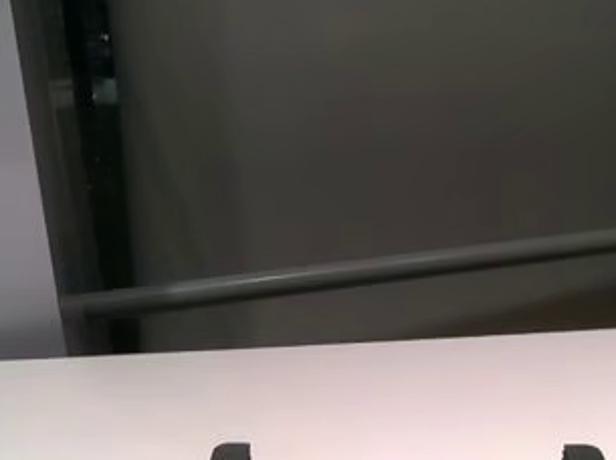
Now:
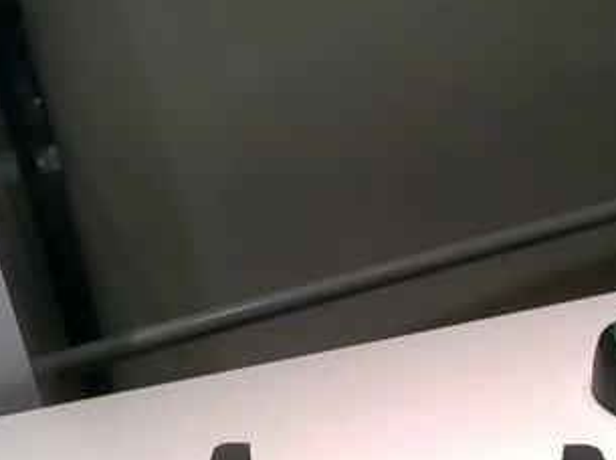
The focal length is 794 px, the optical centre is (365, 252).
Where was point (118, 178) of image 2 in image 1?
[176, 120]
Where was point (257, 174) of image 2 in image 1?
[321, 136]
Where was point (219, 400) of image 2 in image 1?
[259, 378]
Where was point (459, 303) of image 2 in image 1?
[512, 302]
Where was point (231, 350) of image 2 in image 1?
[268, 316]
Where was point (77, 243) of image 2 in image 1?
[125, 182]
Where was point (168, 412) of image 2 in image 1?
[202, 384]
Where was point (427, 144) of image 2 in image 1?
[505, 128]
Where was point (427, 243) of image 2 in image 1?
[488, 233]
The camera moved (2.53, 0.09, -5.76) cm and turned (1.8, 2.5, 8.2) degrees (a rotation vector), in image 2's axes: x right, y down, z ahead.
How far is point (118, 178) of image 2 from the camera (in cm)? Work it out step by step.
Match in image 1: (176, 120)
Lens distortion: small
Corrected for the turn = (176, 120) rotated by (-1.8, -2.5, -8.2) degrees = (125, 175)
Shift in x = 125 − 118 = 7 px, too small to triangulate
Depth by eye ≈ 90.2 cm
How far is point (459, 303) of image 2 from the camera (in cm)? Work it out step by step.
Match in image 1: (512, 302)
Lens distortion: small
Corrected for the turn = (512, 302) rotated by (-1.8, -2.5, -8.2) degrees = (484, 308)
Shift in x = 484 − 459 = 25 px
Pixels from centre = 484 − 365 = 119 px
Depth = (focal length × move right − pixels from centre × move ahead) ÷ shift = (794 × 2.53 − 119 × (-5.76)) ÷ 25 = (2008.82 − (-685.44)) ÷ 25 = 2694.26 ÷ 25 = 107.8 cm
